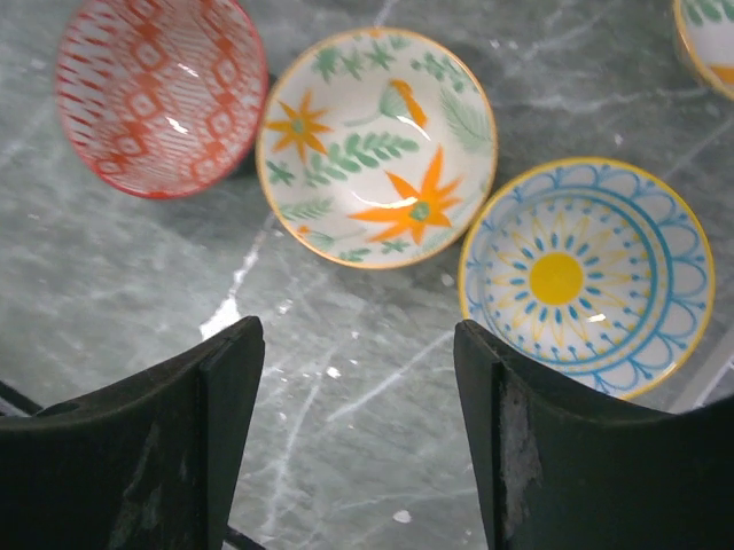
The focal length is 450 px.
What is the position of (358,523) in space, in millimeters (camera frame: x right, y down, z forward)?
(-12, 169, 301)

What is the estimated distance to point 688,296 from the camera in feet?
0.732

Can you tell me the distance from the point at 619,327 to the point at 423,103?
168mm

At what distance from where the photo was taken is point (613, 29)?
0.263 meters

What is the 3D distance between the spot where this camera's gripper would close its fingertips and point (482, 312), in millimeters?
109

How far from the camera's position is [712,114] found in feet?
0.855

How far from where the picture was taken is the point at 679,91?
262 millimetres

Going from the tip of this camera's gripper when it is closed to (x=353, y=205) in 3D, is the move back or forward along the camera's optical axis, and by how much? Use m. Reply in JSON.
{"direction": "forward", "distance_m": 0.123}

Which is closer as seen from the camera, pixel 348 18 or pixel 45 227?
pixel 348 18

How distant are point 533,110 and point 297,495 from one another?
292 mm

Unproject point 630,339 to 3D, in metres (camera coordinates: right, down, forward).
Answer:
(0.138, 0.037, 0.243)

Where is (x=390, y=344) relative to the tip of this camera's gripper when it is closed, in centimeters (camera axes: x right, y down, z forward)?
(1.3, 3.0, 14.0)

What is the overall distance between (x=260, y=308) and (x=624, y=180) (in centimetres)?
22.3

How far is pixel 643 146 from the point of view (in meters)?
0.266

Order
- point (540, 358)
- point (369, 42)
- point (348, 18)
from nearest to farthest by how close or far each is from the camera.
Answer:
point (369, 42) → point (540, 358) → point (348, 18)

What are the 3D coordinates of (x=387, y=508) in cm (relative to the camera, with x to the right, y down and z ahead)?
(0.8, 15.7, 29.8)

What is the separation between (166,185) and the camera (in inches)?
9.80

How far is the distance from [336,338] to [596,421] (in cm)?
23.8

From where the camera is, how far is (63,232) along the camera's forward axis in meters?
0.307

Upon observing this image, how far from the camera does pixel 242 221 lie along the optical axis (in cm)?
29.4

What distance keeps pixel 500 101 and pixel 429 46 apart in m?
0.070

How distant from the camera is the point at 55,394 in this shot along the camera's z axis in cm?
31.7

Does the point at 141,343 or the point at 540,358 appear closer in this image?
the point at 540,358

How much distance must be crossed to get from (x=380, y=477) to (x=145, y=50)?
12.03 inches

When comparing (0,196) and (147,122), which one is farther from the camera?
(0,196)

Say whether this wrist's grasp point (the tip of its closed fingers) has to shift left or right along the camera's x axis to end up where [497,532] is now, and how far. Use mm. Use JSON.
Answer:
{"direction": "right", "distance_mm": 30}

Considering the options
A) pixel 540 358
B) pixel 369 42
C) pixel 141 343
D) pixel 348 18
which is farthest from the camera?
pixel 141 343
